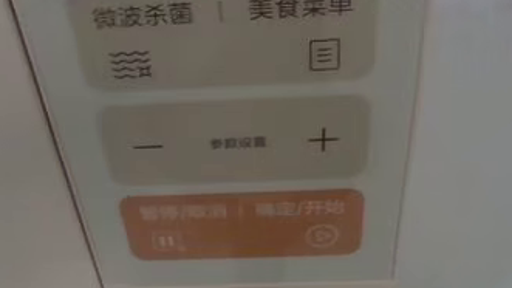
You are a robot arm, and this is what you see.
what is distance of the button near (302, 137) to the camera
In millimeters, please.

132 mm

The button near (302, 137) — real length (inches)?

2 in

